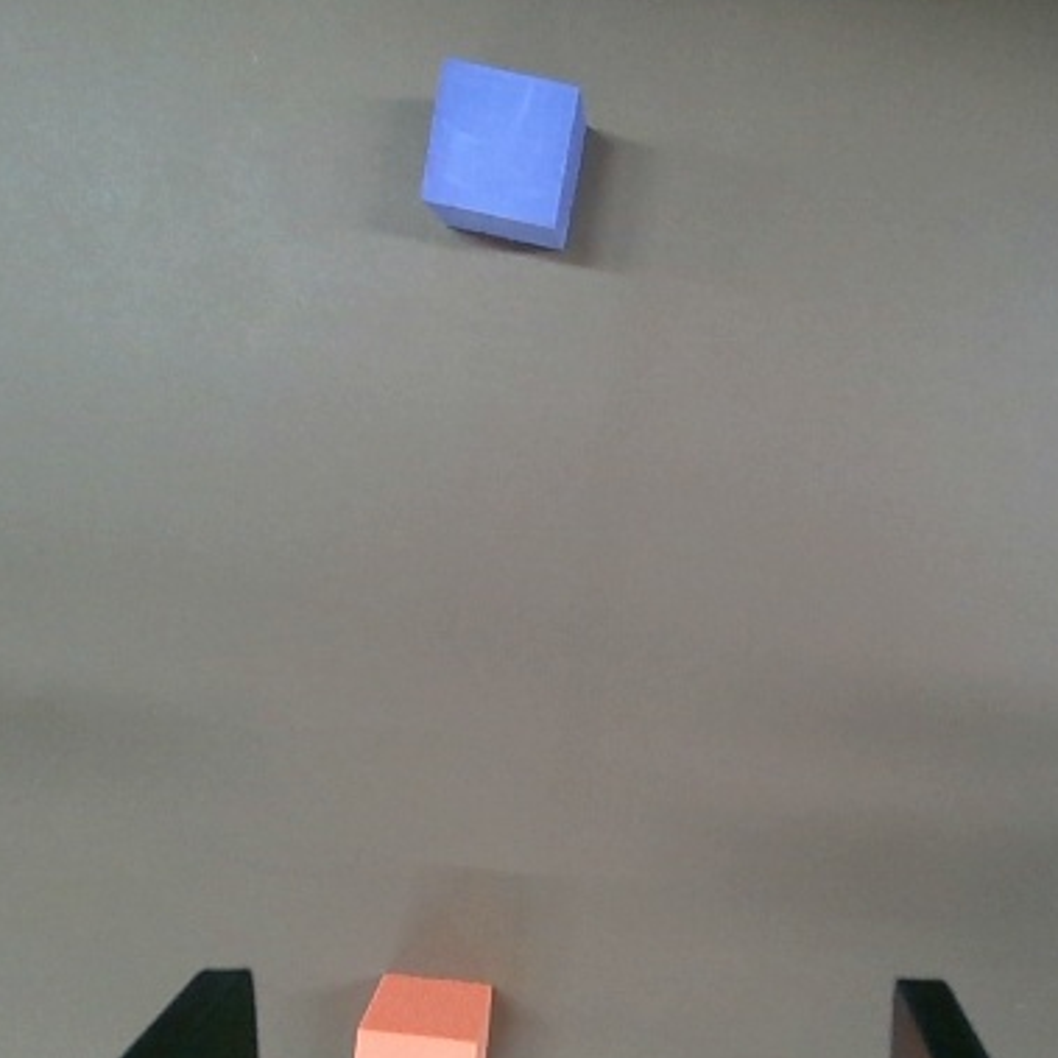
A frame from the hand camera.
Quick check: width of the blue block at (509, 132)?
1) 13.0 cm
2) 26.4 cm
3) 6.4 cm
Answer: 3)
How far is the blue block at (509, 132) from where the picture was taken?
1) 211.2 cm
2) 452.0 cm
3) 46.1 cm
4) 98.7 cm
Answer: 3)
